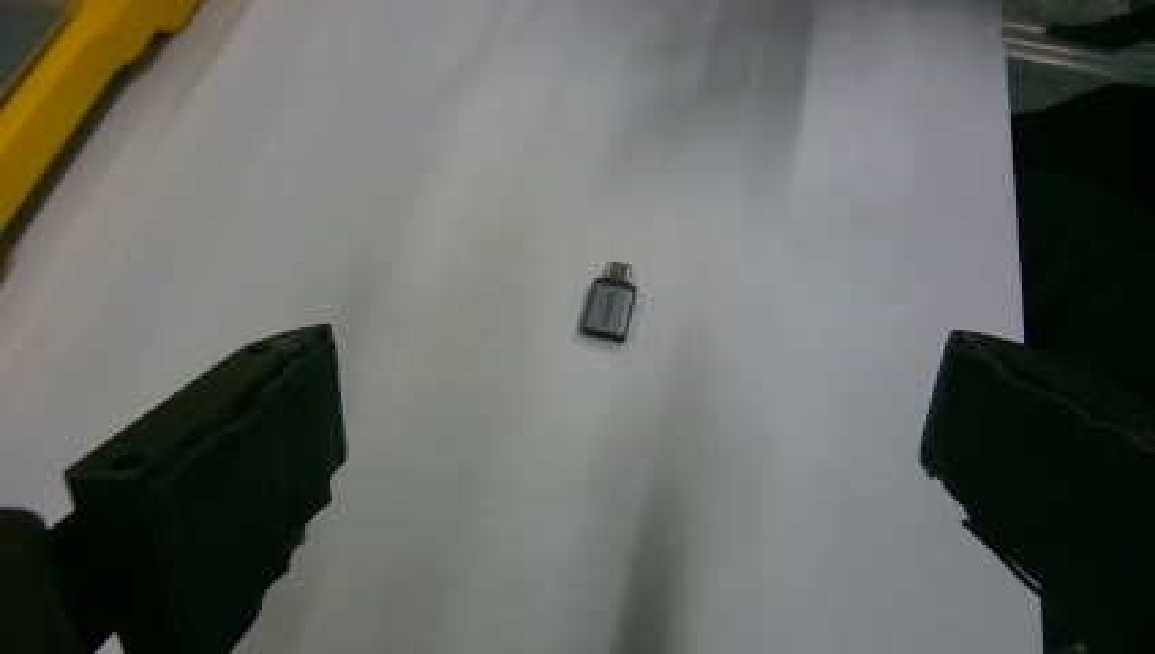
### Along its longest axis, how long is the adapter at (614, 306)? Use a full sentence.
Tip to tip, the adapter at (614, 306) measures about 27 mm.

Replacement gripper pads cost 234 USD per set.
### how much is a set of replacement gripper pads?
A set of replacement gripper pads costs 234 USD.

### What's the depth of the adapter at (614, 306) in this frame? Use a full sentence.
In camera coordinates, the adapter at (614, 306) has a depth of 189 mm.

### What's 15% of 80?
15% of 80 is 12.

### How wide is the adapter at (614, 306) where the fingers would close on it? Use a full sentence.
In reality, the adapter at (614, 306) is 16 mm wide.

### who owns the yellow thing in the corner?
I can't tell who owns it from the photo.

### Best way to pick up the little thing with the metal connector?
Grip the body's sides gently, avoiding the connector.

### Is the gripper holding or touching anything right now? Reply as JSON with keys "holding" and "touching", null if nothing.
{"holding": null, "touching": null}

